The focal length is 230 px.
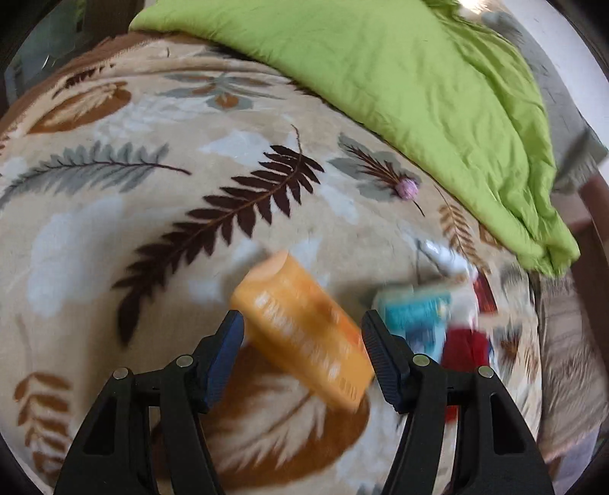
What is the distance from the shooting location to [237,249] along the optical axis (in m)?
0.160

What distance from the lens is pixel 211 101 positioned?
22.1cm

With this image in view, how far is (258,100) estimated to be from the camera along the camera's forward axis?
25.2cm

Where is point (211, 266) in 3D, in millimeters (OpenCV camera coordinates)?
(-61, 8, 147)

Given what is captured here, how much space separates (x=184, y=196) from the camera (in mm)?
152

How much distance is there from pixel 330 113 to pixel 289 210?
221mm

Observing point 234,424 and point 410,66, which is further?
point 410,66

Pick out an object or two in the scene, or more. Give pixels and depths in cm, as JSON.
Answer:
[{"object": "teal box", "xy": [416, 313], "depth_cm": 13.6}, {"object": "orange carton", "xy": [304, 331], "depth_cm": 13.0}, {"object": "red wrapper", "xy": [466, 342], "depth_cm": 14.0}, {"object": "leaf-patterned blanket", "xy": [113, 228], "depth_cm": 12.2}]

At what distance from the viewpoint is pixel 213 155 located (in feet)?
0.570

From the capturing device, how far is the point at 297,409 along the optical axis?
0.128m

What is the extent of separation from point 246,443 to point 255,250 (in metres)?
0.132

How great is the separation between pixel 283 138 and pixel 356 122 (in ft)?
0.607

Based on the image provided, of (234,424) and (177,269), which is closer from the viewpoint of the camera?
(234,424)

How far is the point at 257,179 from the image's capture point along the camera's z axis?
0.190 meters

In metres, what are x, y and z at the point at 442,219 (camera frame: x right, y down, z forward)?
(0.213, -0.052, 0.312)

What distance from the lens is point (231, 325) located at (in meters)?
0.102

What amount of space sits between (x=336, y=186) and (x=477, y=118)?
0.420 meters

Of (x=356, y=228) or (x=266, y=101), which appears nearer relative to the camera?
(x=356, y=228)
